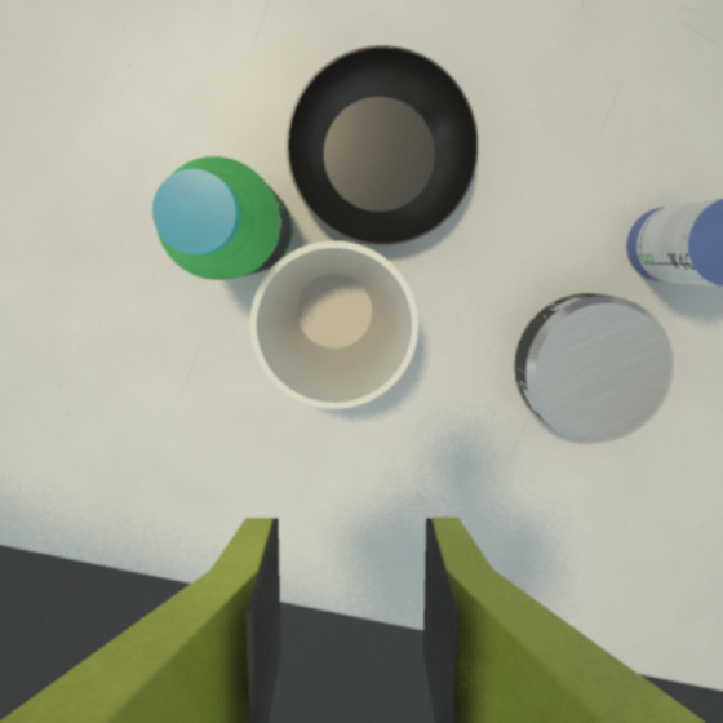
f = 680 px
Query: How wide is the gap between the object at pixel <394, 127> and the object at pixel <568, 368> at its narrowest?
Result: 3 inches.
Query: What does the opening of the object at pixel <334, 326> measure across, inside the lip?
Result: 3 inches.
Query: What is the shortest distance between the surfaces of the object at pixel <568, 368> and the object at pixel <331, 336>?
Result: 3 inches.
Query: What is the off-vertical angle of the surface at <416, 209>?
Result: 51°.
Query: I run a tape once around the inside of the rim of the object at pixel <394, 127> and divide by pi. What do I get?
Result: 4 inches.
